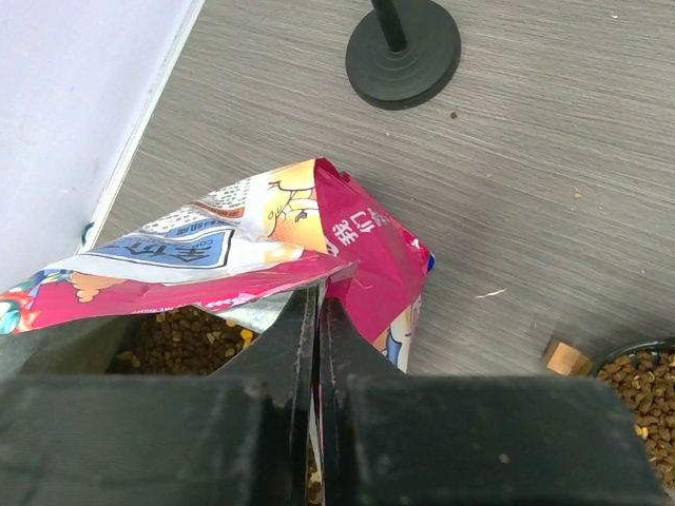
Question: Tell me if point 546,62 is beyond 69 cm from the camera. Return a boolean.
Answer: false

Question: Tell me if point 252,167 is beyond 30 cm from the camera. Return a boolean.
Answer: true

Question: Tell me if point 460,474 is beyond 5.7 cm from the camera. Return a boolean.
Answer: false

